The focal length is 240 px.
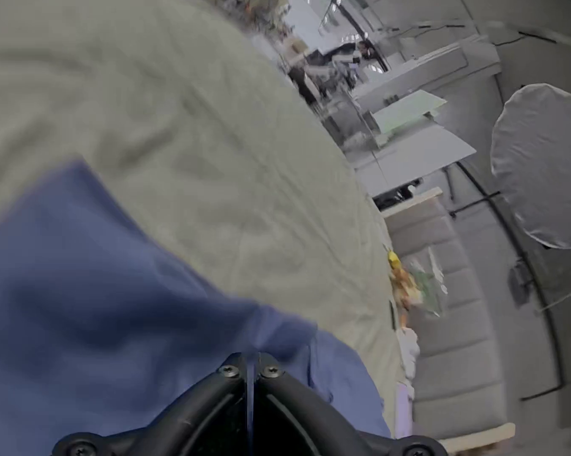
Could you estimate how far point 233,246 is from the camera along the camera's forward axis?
0.616 feet

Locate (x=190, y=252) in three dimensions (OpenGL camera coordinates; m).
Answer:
(-0.062, -0.016, -0.149)

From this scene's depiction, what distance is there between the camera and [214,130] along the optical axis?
9.24 inches

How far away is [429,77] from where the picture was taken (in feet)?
14.528

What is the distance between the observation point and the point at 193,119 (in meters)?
0.212

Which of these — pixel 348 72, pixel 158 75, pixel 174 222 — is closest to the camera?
pixel 174 222

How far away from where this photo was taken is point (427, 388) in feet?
2.014

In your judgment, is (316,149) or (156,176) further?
(316,149)

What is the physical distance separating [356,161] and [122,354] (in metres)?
4.148

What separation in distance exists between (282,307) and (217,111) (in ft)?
0.754

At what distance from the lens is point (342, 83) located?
3.668m

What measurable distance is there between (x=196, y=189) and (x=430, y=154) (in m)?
3.314

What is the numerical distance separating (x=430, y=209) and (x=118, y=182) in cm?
129.8

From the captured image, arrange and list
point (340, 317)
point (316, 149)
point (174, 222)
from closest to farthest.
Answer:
1. point (174, 222)
2. point (340, 317)
3. point (316, 149)

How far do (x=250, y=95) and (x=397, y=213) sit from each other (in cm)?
108.7

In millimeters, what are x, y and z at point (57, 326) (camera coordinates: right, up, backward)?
(-102, -43, -68)

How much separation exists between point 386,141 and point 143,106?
399.9 cm

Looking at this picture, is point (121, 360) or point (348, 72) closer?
point (121, 360)

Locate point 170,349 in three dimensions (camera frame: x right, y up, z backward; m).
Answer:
(-0.064, -0.068, -0.112)

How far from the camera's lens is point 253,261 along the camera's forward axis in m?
0.203

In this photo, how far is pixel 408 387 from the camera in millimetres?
610

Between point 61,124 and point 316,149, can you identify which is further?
point 316,149

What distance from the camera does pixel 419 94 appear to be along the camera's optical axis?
369.6cm
